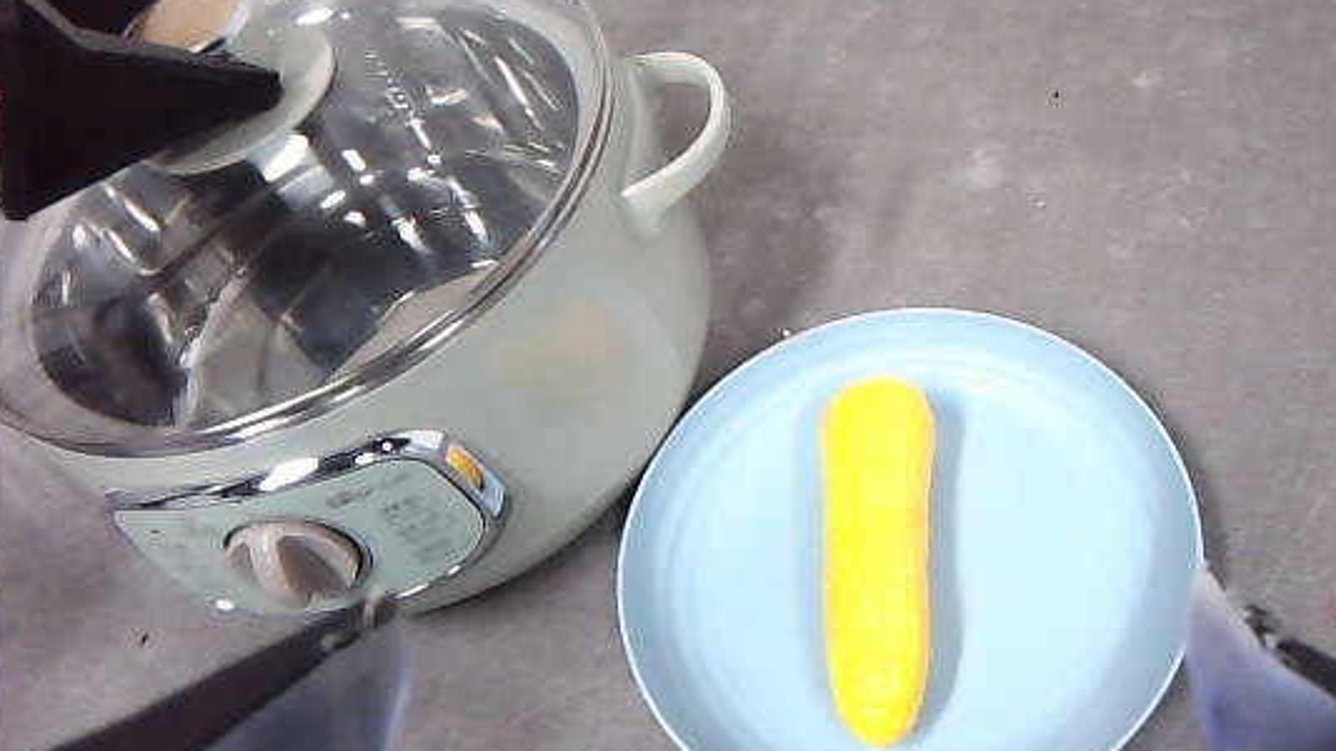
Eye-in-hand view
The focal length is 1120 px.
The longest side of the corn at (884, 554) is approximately 0.130 metres.
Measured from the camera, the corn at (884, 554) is 0.370 metres away.
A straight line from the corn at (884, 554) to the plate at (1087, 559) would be 0.075 metres long.
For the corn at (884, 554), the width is 0.035 metres.
